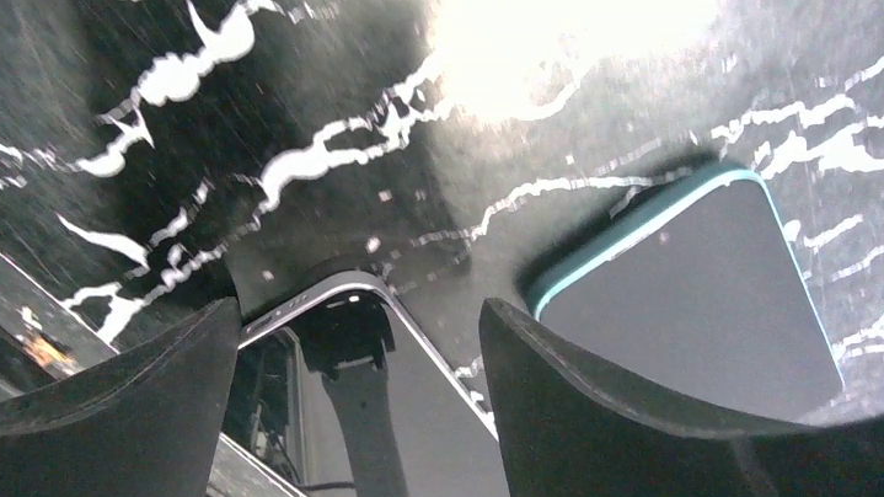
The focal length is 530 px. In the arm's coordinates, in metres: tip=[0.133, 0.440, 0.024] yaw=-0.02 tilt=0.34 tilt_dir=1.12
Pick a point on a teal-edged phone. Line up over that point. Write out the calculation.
Teal-edged phone: pixel (676, 297)
Where the gripper would land: (357, 303)
Offset right in the picture ≈ 0.099 m
Offset up in the picture ≈ -0.006 m
Picture right, in the arm's axes = (cos(yaw), sin(yaw)) = (cos(-0.02), sin(-0.02)) = (1.000, -0.020)
Picture up, in the arm's axes = (-sin(yaw), cos(yaw)) = (0.020, 1.000)
Move = offset right · picture right + offset up · picture up = 0.099 · (1.000, -0.020) + (-0.006) · (0.020, 1.000) = (0.099, -0.008) m
Target = tip + move = (0.133, 0.440) + (0.099, -0.008) = (0.232, 0.432) m
Distance to move = √(0.099² + (-0.008)²) = 0.099 m
Lined up already (within 0.02 m)? 0.099 ≥ 0.02, so no
